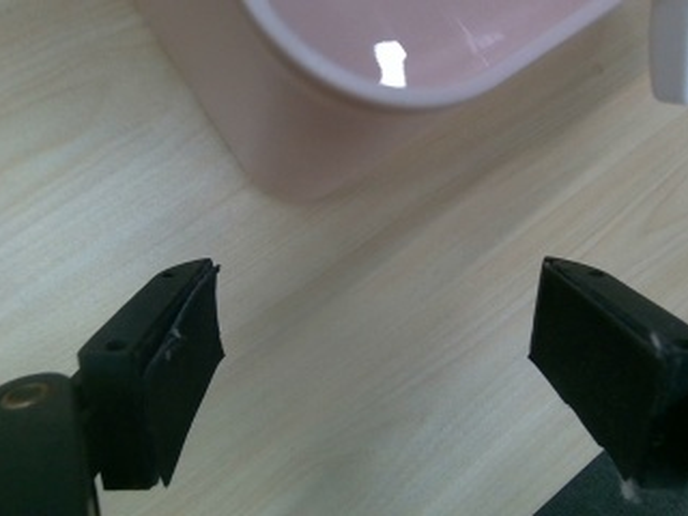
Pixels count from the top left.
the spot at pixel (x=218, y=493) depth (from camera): 0.180 m
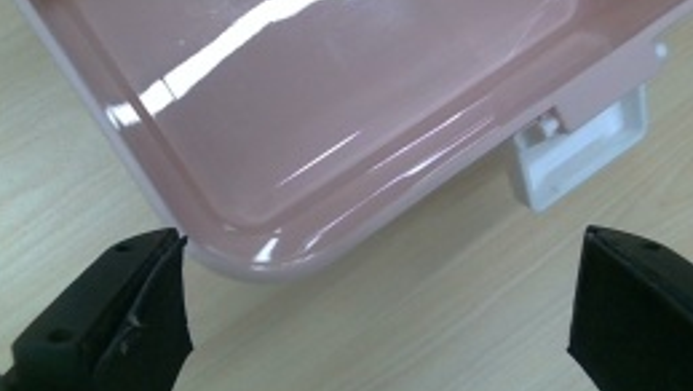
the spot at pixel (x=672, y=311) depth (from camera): 0.077 m
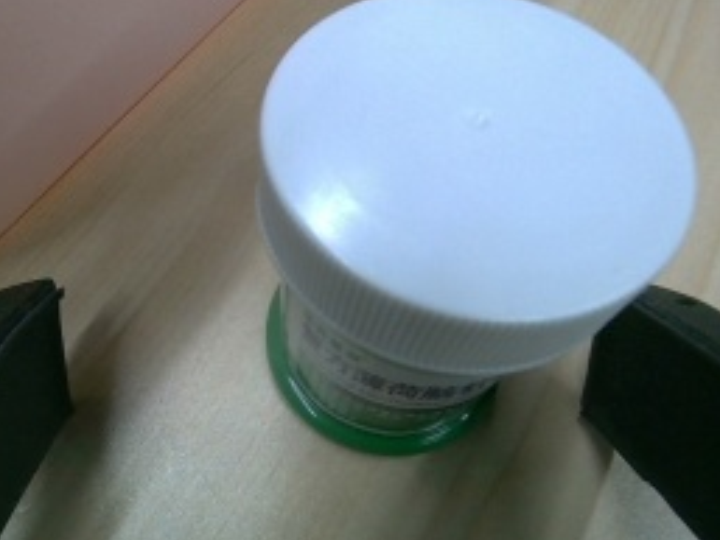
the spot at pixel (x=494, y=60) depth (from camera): 0.063 m
